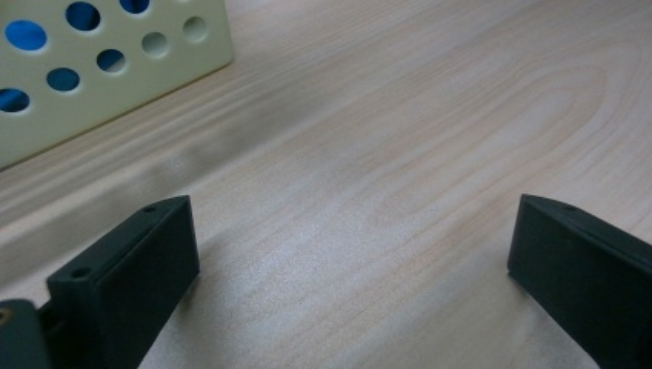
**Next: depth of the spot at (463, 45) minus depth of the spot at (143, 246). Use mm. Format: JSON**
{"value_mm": 87}

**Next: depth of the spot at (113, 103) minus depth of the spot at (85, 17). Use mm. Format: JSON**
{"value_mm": 21}

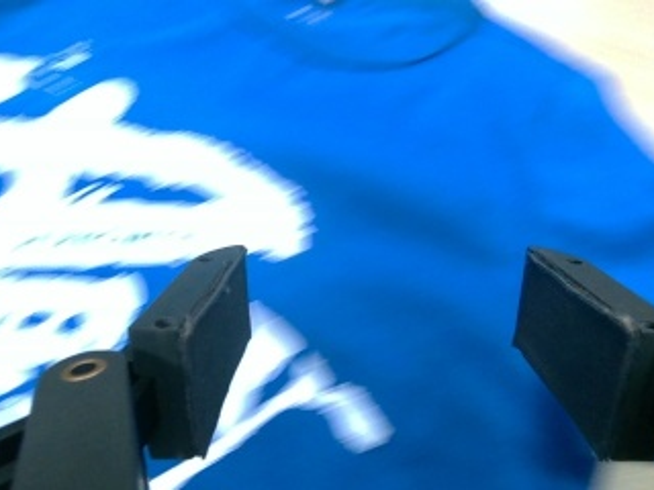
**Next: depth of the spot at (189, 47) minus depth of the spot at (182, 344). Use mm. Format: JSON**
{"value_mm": 125}

